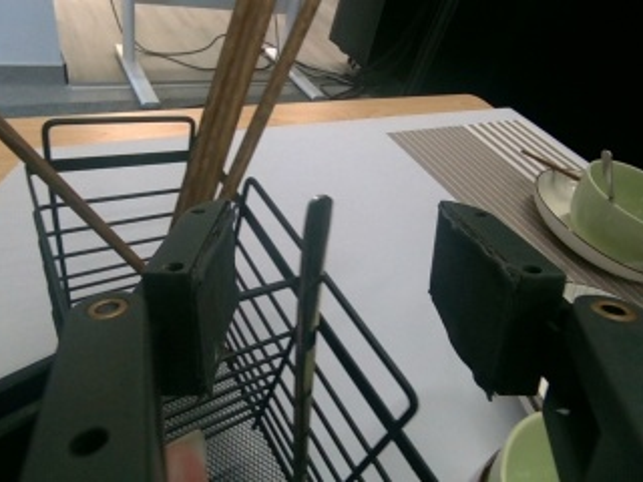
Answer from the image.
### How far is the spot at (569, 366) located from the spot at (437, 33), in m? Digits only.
1.77

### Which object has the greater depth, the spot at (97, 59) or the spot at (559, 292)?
spot at (97, 59)

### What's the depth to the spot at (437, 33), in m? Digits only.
1.61

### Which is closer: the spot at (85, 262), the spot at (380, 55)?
spot at (85, 262)

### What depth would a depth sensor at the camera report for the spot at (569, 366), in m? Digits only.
0.07

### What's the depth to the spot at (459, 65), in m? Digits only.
1.72

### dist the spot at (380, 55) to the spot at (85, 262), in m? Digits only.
1.95

